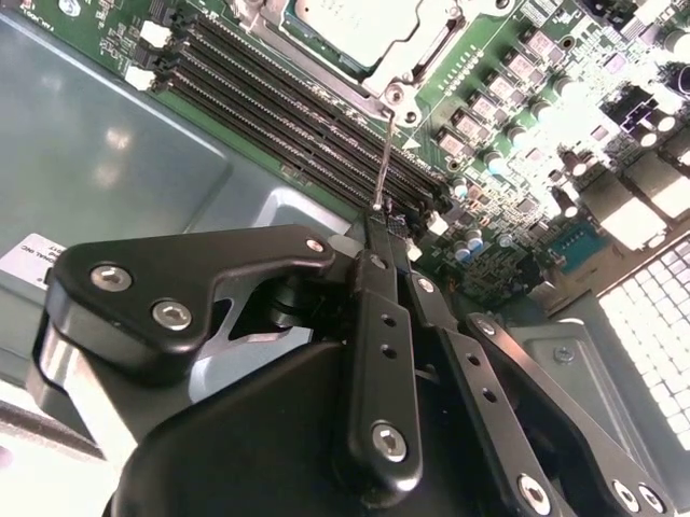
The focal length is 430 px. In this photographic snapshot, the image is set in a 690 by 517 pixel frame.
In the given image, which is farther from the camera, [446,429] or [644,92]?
[644,92]

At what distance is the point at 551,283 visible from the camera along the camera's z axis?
212 millimetres

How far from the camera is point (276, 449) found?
6.3 cm

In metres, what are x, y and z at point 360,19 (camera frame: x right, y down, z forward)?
(0.007, -0.093, 0.166)

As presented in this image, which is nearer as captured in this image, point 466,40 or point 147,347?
point 147,347

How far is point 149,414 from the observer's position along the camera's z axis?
0.215ft

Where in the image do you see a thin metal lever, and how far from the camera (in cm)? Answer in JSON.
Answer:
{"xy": [385, 151], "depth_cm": 19.6}

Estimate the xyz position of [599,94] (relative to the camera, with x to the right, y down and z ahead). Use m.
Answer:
(0.110, -0.070, 0.181)

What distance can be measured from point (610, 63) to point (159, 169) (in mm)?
207

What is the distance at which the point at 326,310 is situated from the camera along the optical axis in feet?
0.378

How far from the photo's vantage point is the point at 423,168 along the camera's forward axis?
0.208 m

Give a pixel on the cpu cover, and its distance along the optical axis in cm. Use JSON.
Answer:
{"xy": [426, 49], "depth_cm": 17.1}

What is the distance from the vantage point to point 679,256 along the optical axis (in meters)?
0.175

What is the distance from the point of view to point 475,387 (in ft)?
0.274

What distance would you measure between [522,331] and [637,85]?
0.116m

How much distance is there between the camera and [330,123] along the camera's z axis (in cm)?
19.7

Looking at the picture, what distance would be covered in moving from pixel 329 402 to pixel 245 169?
0.157m

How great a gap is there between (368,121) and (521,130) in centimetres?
6.8
